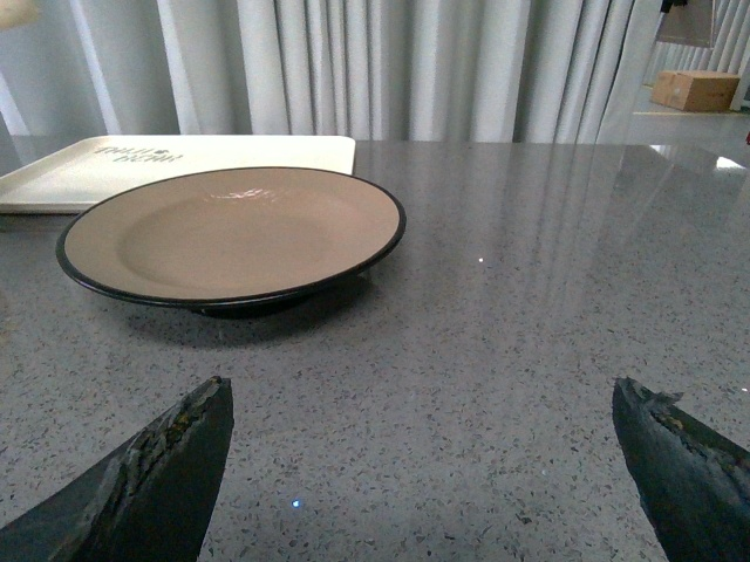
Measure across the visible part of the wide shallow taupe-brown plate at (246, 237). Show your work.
Physical span ~ 21.5 cm
Edge pixels: (57, 254), (405, 222)
Apparent span = sqrt((405 - 57)**2 + (254 - 222)**2) = 349 px
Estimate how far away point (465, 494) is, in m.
0.19
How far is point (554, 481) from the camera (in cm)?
19.7
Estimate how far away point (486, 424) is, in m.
0.23
